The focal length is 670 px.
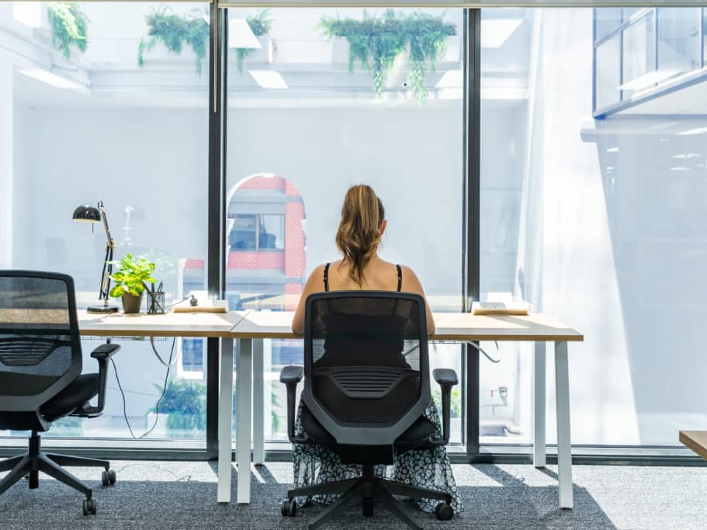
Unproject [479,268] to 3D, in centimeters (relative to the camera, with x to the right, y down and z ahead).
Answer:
(69, 2, 365)

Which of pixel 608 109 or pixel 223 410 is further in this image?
pixel 608 109

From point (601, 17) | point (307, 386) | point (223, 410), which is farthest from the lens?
point (601, 17)

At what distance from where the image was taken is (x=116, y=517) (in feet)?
8.95

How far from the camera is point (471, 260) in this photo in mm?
3632

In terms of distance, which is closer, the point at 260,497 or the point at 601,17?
the point at 260,497

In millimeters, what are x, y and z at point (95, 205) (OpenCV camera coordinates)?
(-1423, -330, 3675)

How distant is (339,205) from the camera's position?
3.70 meters

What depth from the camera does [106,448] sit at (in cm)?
361

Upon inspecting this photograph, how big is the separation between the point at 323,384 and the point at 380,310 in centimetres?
35

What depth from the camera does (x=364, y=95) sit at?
145 inches

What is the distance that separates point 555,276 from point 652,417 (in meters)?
0.93

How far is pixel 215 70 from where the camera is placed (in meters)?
3.59

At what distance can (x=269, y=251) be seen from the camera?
368 cm

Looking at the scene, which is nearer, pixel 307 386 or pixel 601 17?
pixel 307 386

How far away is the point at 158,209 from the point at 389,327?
1.89 m

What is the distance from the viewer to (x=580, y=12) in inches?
144

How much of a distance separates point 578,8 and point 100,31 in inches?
102

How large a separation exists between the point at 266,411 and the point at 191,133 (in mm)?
1599

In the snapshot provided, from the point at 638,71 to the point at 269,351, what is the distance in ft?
8.27

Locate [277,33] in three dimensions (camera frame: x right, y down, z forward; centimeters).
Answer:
(-42, -127, 367)

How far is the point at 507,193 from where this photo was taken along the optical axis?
12.0 feet

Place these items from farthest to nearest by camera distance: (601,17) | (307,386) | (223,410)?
(601,17) > (223,410) > (307,386)
